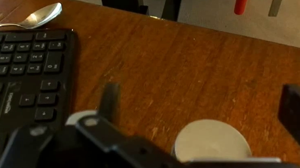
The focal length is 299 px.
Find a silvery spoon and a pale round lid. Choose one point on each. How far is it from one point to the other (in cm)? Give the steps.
Silvery spoon: at (39, 17), depth ≈ 42.2 cm
Pale round lid: at (211, 141), depth ≈ 17.1 cm
Difference across the image ≈ 21.5 cm
Depth difference = 42.2 - 17.1 = 25.1 cm
Distance = sqrt(difference across the image^2 + depth difference^2) = sqrt(21.5^2 + 25.1^2) = 33.0 cm
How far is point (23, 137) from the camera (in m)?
0.103
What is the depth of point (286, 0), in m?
1.650
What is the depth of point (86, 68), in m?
0.364
